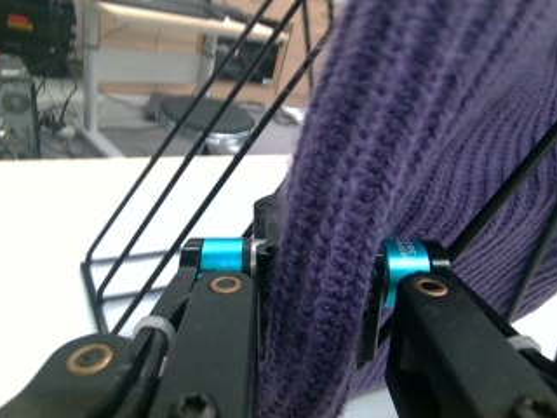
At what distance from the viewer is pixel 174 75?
6.073 feet

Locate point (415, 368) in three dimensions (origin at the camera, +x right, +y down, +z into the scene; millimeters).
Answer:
(26, 30, 72)

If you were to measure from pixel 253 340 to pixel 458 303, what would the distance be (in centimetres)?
3.8

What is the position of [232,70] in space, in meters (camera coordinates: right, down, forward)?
(-0.338, -1.012, 2.738)

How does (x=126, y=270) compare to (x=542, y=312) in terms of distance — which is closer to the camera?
(x=126, y=270)

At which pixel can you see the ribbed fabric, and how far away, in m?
(317,288), 0.077 m

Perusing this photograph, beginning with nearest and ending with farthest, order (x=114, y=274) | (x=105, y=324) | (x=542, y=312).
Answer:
(x=105, y=324) < (x=114, y=274) < (x=542, y=312)

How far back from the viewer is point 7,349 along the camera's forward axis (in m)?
0.169

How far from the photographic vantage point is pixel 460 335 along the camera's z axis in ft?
0.197

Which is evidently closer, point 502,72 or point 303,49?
point 502,72

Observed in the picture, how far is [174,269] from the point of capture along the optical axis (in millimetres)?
241

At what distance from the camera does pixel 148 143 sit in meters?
1.890

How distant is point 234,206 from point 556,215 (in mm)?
237

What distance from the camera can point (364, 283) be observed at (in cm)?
7.7

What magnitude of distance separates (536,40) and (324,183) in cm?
5.3

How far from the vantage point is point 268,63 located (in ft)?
9.362

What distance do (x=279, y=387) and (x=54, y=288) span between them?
172 millimetres

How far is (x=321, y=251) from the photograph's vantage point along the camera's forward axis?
0.073 metres
